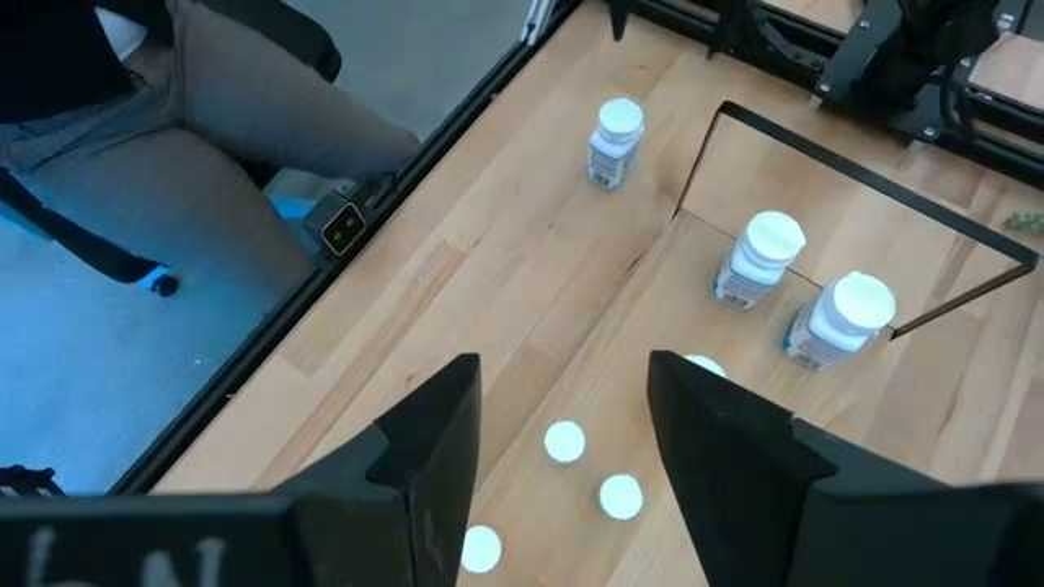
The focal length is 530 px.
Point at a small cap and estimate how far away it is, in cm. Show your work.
Position in the image: (565, 441)
Edges: (564, 421), (564, 463)
Size in pixels = 463 - 421 = 42 px
Physical size: about 2.7 cm
Distance = focal length * physical size / size in pixels = 530 * 2.7 / 42 = 34.1 cm
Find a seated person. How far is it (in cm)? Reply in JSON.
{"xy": [147, 147], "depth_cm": 58.0}
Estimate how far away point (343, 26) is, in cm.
166.4
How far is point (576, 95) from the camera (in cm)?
59.0
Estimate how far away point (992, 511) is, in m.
0.04
